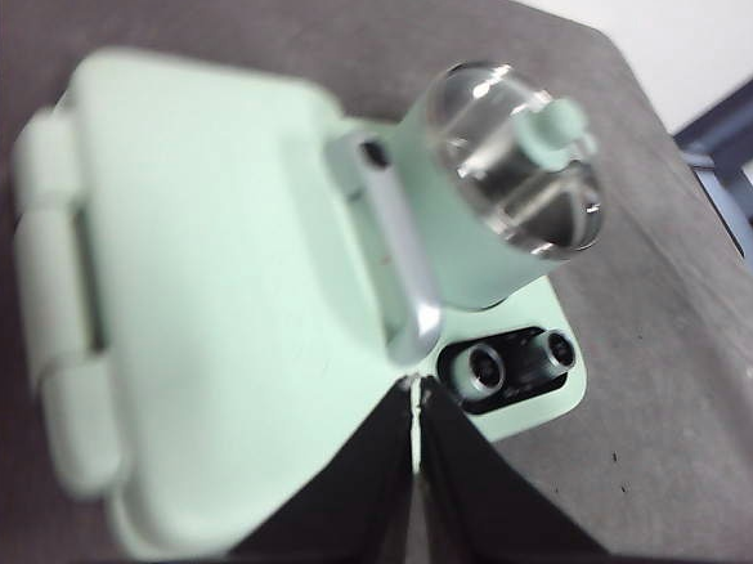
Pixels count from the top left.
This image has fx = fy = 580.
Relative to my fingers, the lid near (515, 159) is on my right.
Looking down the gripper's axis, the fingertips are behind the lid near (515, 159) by 27.7 centimeters.
